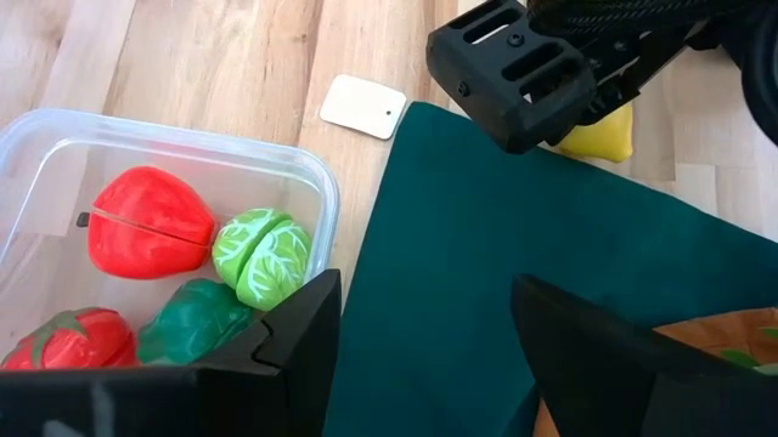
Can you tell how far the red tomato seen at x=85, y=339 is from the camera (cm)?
19 centimetres.
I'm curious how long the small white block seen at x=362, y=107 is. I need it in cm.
5 centimetres.
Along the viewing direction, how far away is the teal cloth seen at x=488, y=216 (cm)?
23 centimetres.
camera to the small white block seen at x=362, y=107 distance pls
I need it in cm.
26 centimetres.
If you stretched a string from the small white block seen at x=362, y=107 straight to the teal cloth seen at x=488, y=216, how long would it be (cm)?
11 centimetres.
